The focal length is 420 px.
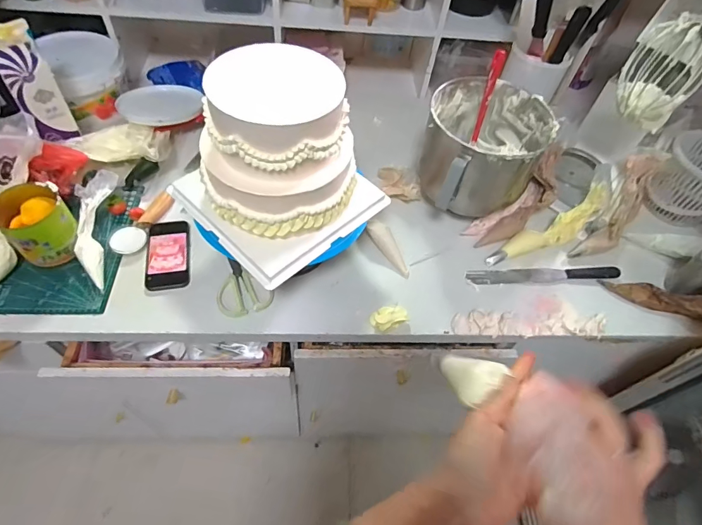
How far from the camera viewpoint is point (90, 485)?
53.51 inches

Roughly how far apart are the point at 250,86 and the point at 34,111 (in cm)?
53.3

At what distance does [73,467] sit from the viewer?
53.69 inches

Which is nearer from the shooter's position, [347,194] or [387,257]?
[347,194]

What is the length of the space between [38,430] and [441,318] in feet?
4.60

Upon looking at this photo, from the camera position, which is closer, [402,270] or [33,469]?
[402,270]

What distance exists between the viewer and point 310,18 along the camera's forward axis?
3.365 feet

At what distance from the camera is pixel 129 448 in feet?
4.55

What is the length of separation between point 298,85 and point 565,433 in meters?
0.48

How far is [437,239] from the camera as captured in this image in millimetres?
866

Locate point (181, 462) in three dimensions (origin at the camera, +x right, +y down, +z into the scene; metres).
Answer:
(-0.565, 0.665, 1.386)

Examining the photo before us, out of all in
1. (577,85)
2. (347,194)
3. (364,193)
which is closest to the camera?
(347,194)

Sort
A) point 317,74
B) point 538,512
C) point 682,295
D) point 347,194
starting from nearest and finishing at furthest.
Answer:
point 538,512 → point 317,74 → point 347,194 → point 682,295

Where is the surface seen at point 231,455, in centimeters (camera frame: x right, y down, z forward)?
(-40.2, 65.1, 140.6)

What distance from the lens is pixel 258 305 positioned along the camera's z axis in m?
0.72

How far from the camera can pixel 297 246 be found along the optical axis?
65.0 cm

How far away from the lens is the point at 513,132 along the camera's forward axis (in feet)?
2.87

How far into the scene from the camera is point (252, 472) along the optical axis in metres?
1.39

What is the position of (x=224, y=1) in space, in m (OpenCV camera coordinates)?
(-0.295, -0.607, 0.973)

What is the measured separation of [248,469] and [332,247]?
1.06 meters

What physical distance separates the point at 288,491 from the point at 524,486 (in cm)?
121.9

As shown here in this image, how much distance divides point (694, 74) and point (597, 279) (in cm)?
38.5
